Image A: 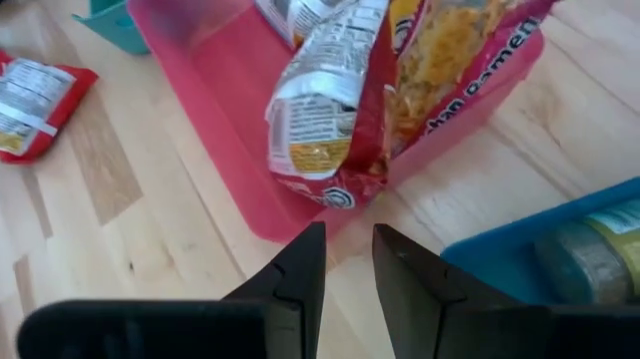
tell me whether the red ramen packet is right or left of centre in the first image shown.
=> Left.
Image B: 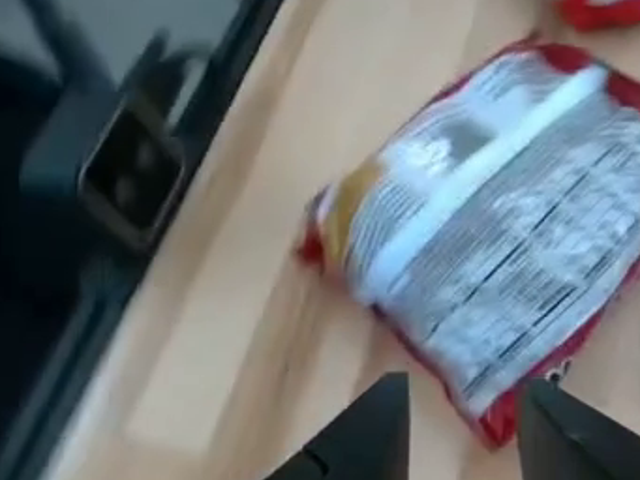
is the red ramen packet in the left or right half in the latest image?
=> Right.
